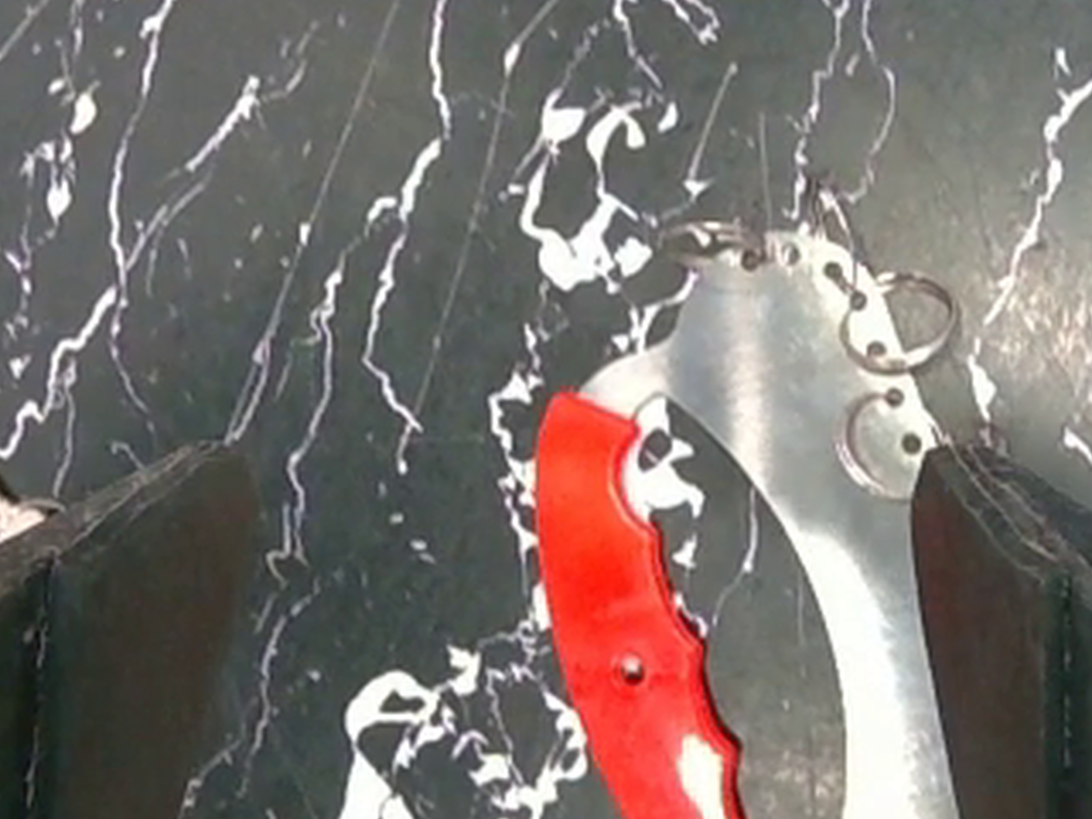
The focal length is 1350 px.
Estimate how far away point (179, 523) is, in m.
0.125
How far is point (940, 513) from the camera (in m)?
0.137
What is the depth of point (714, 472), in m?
0.280
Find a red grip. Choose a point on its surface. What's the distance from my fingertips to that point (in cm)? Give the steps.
Where the fingertips would meet: at (577, 468), depth ≈ 14.9 cm
Red grip: at (629, 653), depth ≈ 27.9 cm
Ahead = object depth - fingertip depth = 27.9 - 14.9 = 13.0 cm
Right of the fingertips ≈ 0.4 cm
Down from the fingertips ≈ 5.3 cm
Distance = √(ahead² + right² + down²) = √(13.0² + 0.4² + 5.3²) = 14.0 cm
